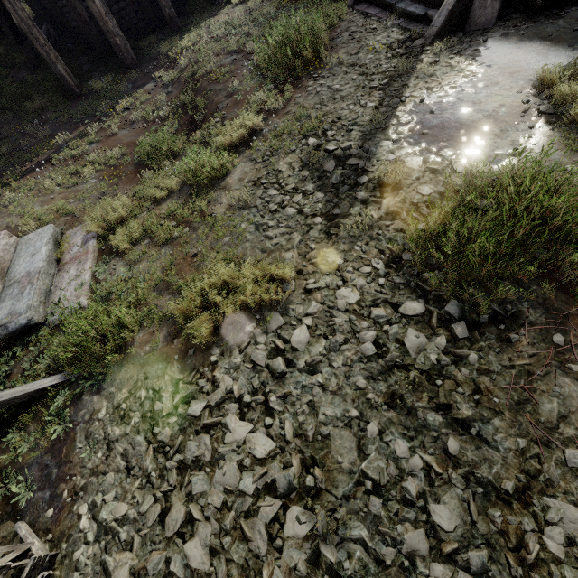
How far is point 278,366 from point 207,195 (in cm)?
361

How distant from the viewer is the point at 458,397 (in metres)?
2.57

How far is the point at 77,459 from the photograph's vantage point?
323cm

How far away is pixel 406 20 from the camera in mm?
6652

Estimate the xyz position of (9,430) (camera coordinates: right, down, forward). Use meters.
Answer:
(-3.47, 1.76, 3.59)

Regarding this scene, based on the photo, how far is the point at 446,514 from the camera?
219 cm

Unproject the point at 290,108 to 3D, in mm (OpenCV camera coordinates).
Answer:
(28, -3767, 6043)

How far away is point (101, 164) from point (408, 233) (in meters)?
8.56

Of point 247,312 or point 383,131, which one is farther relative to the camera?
point 383,131

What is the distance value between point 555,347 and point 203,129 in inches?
331

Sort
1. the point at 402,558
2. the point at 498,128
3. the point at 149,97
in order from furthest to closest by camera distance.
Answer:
the point at 149,97, the point at 498,128, the point at 402,558

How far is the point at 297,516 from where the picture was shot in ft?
7.88

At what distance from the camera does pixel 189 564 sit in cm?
243

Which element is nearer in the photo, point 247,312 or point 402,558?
point 402,558

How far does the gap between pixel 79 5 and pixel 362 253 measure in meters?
15.5

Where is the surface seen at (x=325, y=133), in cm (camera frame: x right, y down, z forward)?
(66, -282, 524)

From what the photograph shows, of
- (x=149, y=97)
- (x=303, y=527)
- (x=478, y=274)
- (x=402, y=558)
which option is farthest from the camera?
(x=149, y=97)

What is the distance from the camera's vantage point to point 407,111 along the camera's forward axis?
492 cm

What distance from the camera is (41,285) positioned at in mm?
4812

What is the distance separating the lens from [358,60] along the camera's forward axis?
6.35 meters

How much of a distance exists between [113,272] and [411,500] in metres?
5.07

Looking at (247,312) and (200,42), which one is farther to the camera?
(200,42)

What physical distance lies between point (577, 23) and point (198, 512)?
9.01 m
